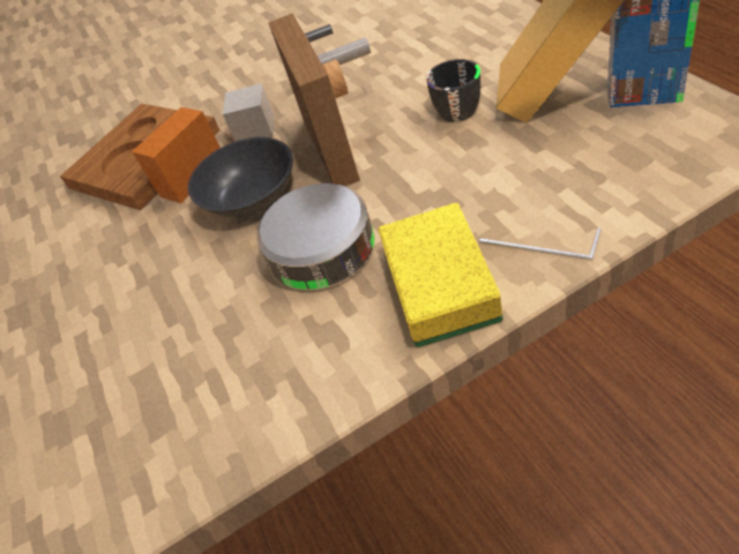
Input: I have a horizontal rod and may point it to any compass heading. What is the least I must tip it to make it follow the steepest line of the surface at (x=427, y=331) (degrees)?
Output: 89
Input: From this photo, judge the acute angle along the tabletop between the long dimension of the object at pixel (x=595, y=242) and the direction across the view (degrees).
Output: 24
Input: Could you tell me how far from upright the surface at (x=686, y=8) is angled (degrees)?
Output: 0
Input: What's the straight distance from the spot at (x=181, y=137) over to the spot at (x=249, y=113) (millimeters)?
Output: 70
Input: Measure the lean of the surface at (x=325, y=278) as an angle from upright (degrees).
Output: 0
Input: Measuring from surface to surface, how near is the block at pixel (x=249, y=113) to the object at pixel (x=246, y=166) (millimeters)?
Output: 34
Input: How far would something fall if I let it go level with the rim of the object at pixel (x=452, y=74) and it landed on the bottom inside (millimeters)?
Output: 36
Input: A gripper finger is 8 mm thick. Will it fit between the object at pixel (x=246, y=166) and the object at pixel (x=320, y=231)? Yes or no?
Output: yes
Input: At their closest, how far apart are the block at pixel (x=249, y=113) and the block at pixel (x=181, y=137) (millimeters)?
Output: 19
